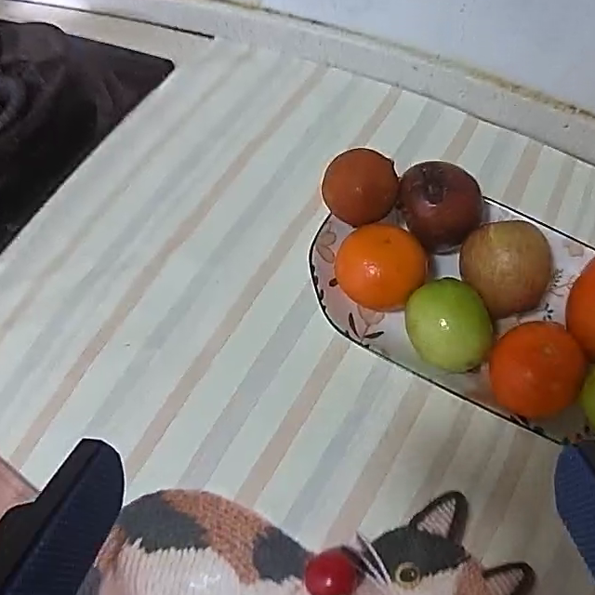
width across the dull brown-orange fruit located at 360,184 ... 5 cm
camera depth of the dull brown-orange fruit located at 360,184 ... 39 cm
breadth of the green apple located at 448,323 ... 5 cm
